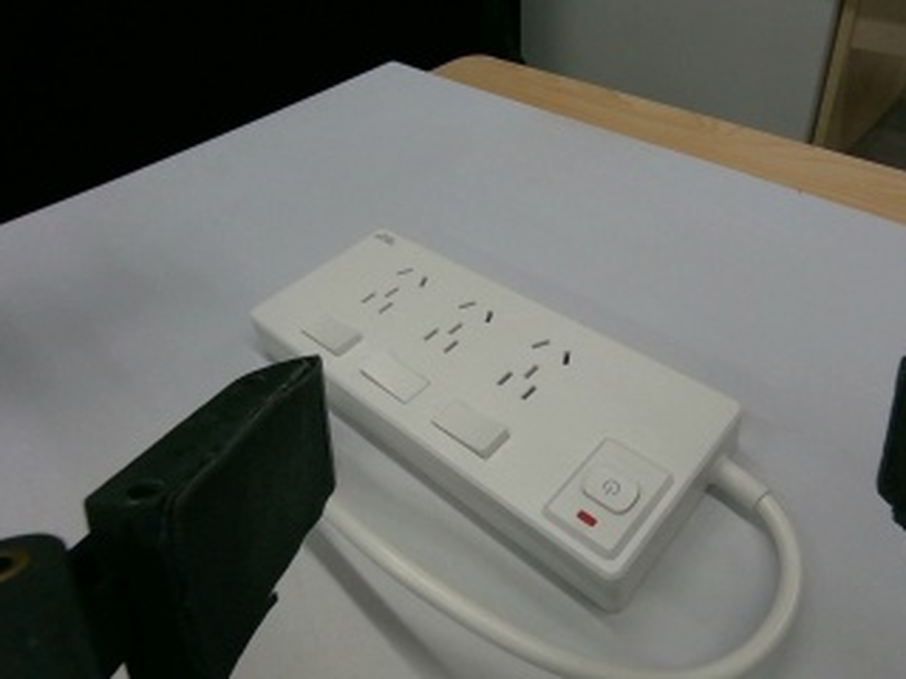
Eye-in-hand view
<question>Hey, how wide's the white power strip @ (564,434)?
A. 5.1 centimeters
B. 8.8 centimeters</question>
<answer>B</answer>
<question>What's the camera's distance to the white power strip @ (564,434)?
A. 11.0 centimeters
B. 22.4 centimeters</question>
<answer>B</answer>
